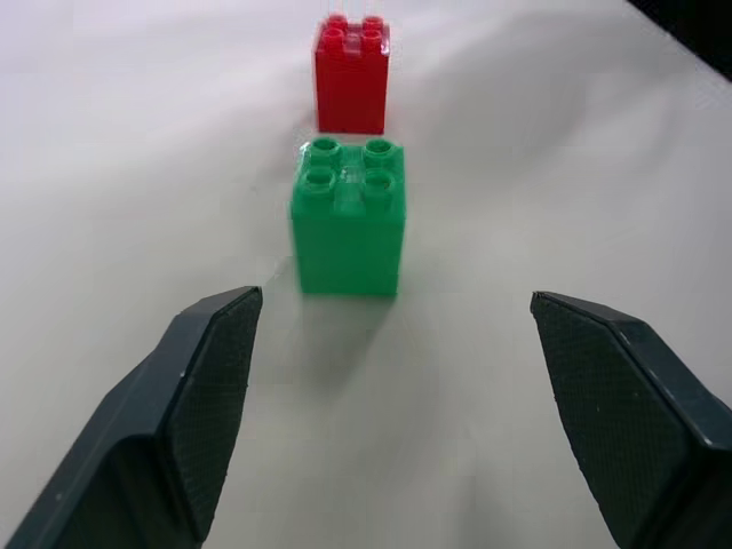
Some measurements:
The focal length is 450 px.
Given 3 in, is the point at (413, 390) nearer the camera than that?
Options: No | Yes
No
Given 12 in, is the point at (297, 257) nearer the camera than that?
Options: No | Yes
Yes
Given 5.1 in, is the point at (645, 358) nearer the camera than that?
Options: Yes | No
Yes
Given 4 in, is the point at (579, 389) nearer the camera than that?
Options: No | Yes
Yes
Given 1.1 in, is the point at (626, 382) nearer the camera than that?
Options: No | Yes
No
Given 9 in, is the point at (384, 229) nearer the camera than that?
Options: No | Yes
Yes
